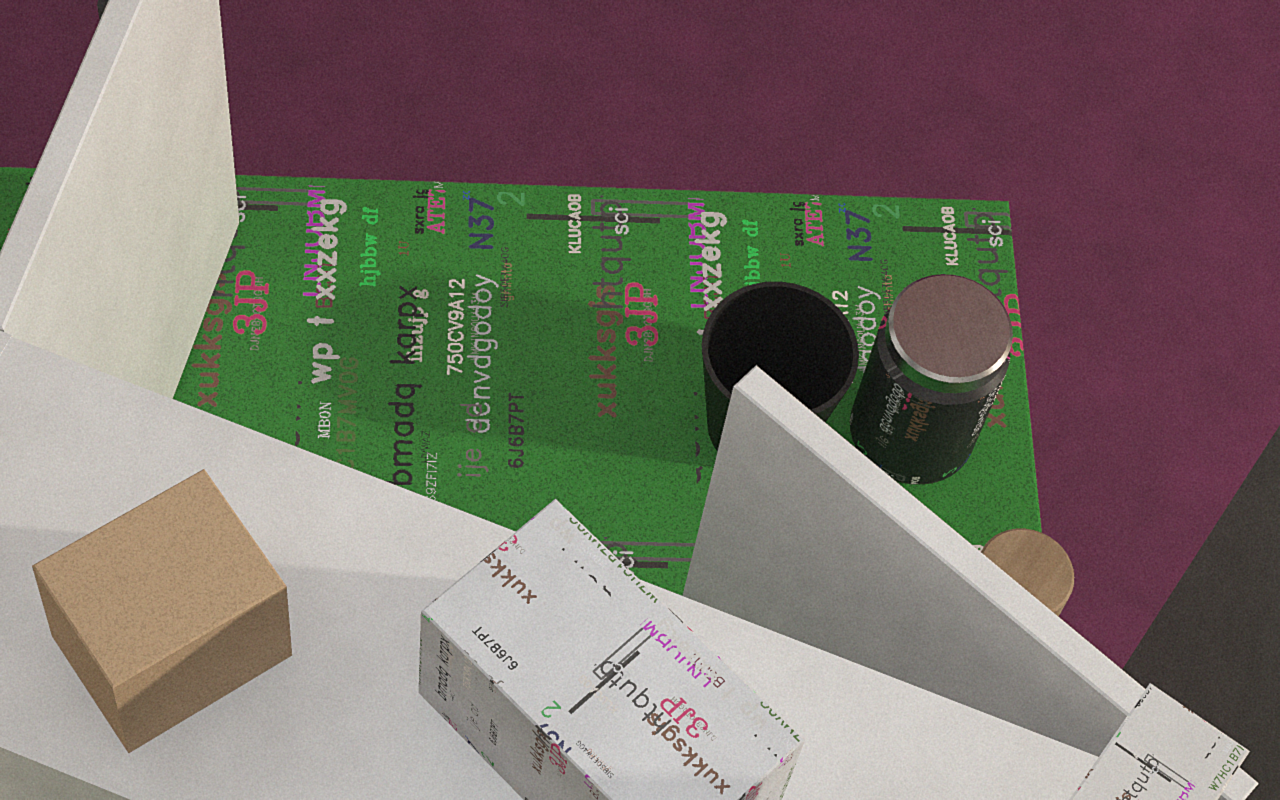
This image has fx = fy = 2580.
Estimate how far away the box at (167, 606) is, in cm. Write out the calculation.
Real span: about 8.4 cm
Endpoints: (71, 664), (261, 551)
Apparent span = sqrt((261 - 71)^2 + (664 - 551)^2) = 221 px
Distance = focal length * real span / apparent span = 2580 * 8.4 / 221 = 98.1 cm
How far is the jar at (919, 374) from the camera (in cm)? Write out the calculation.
Real span: about 6.8 cm
Endpoints: (869, 356), (993, 402)
Apparent span = sqrt((993 - 869)^2 + (402 - 356)^2) = 132 px
Distance = focal length * real span / apparent span = 2580 * 6.8 / 132 = 132.9 cm
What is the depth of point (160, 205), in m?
1.243
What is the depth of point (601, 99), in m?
2.425
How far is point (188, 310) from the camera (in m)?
1.361
